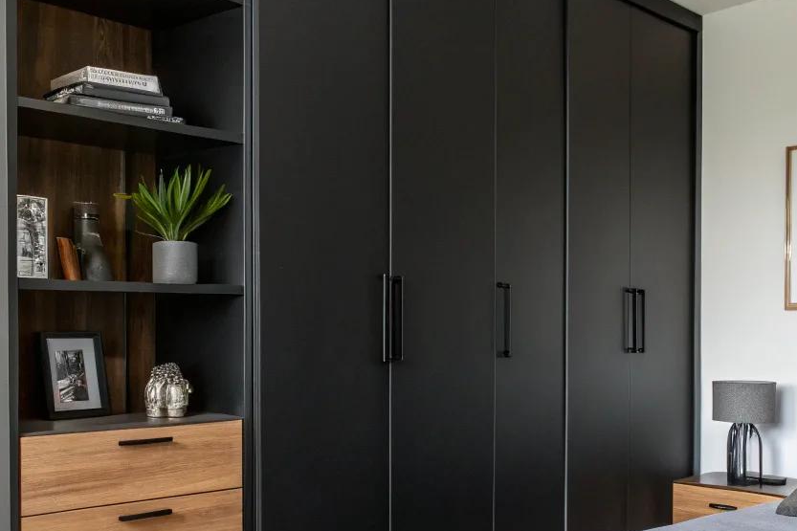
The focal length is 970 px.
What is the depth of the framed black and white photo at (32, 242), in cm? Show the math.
Edges: (32, 195), (32, 279)
Actual size ≈ 24.2 cm
Size in the image = 279 - 195 = 84 px
Depth = focal length · actual size / size in the image = 970 · 24.2 / 84 = 279.5 cm
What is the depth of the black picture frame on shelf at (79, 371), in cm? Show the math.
Edges: (76, 333), (76, 417)
Actual size ≈ 24.0 cm
Size in the image = 417 - 333 = 84 px
Depth = focal length · actual size / size in the image = 970 · 24.0 / 84 = 277.1 cm
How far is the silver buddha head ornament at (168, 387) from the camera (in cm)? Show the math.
Edges: (169, 362), (169, 419)
Actual size ≈ 16.4 cm
Size in the image = 419 - 362 = 57 px
Depth = focal length · actual size / size in the image = 970 · 16.4 / 57 = 279.1 cm
